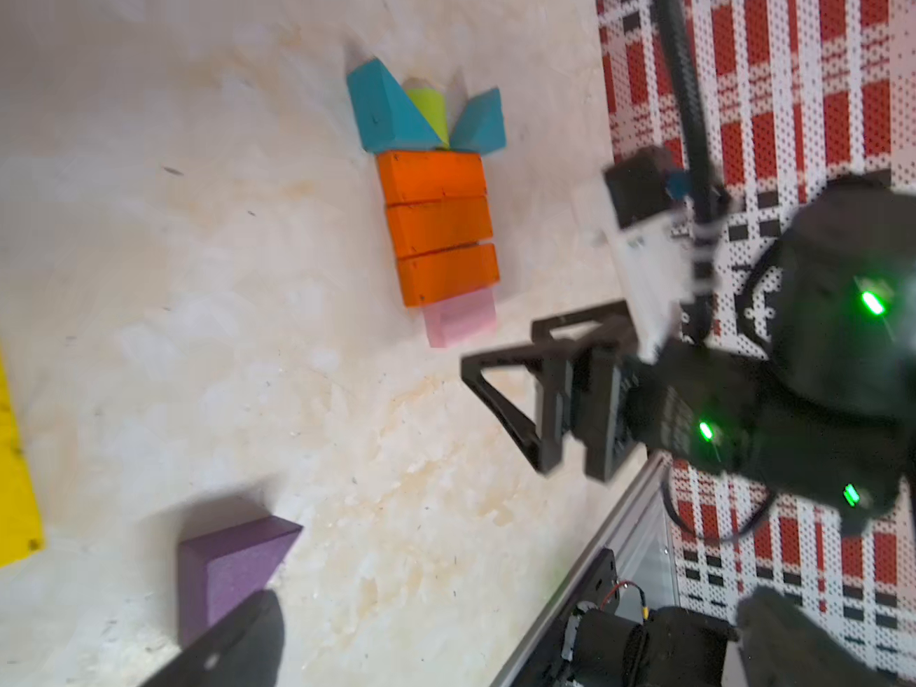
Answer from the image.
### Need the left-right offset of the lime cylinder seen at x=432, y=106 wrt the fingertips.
4.9 cm to the left

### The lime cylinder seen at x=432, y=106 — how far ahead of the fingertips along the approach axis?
about 27.3 cm

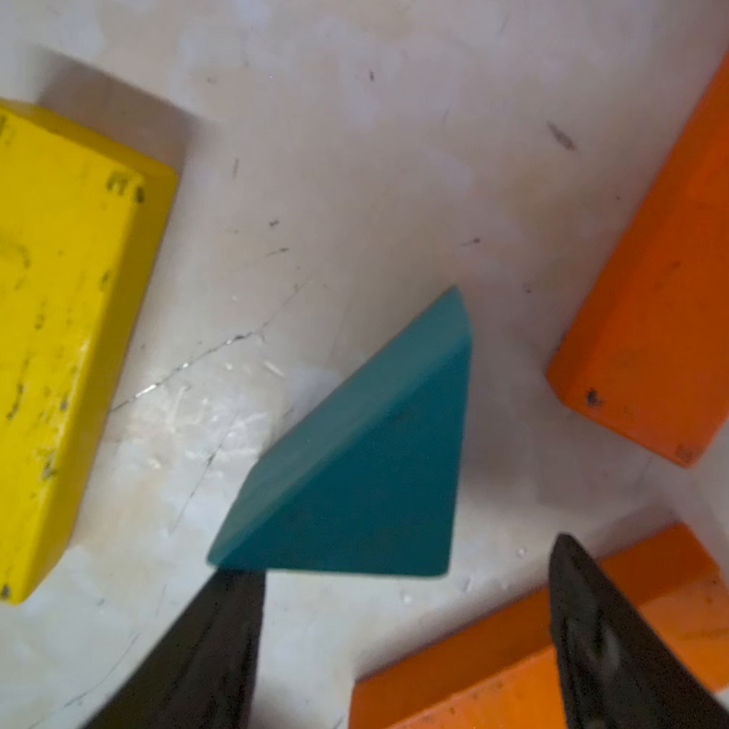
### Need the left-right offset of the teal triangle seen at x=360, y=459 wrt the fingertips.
0.6 cm to the left

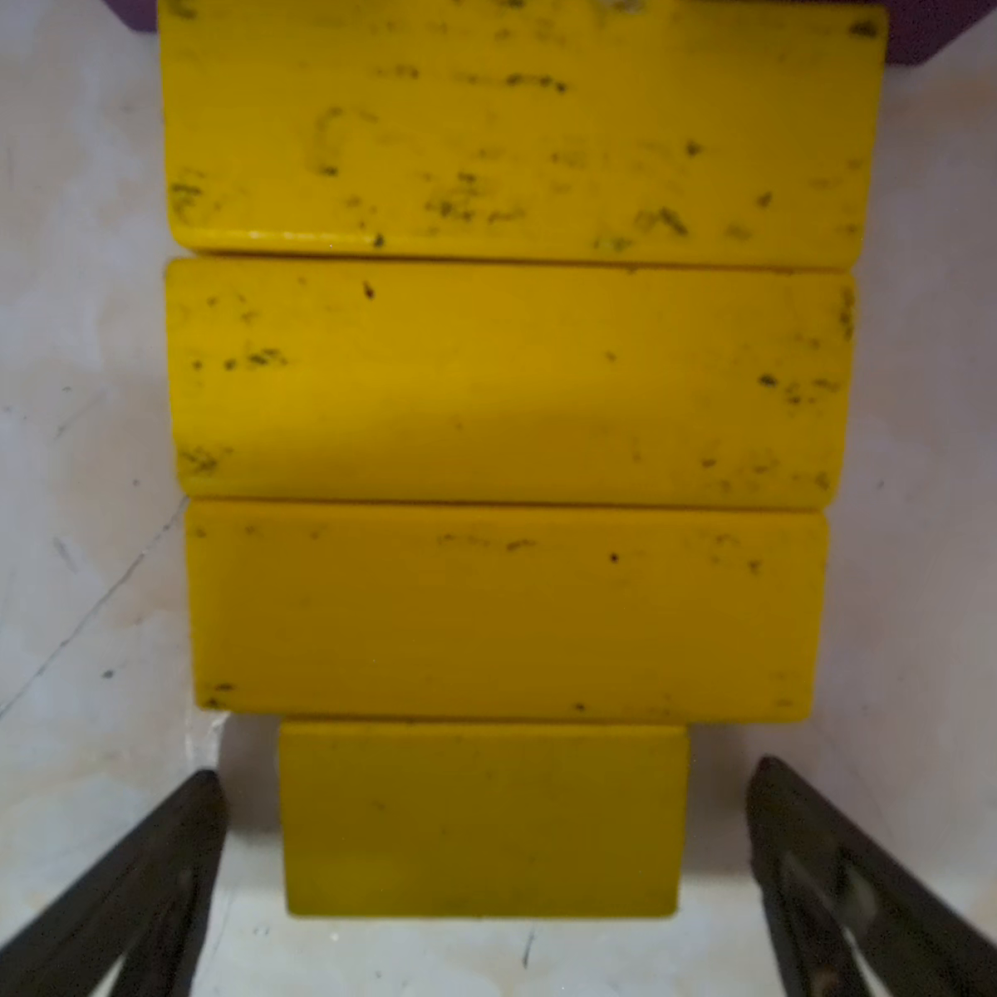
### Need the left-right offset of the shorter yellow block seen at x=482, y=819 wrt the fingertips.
0.1 cm to the right

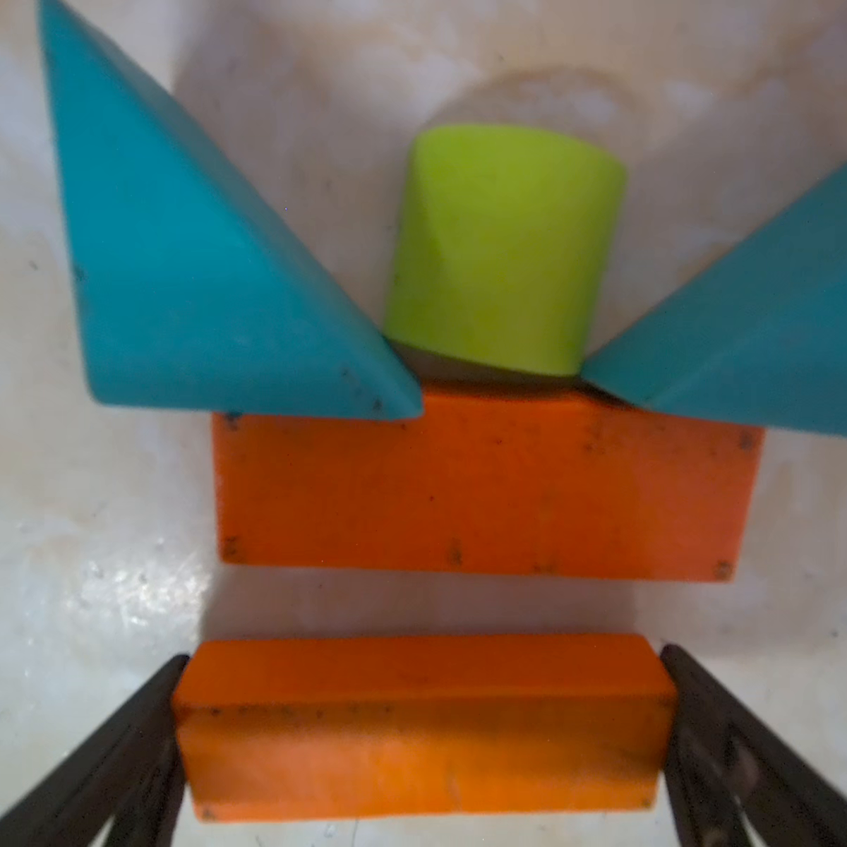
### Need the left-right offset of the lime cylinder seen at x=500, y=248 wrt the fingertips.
1.3 cm to the right

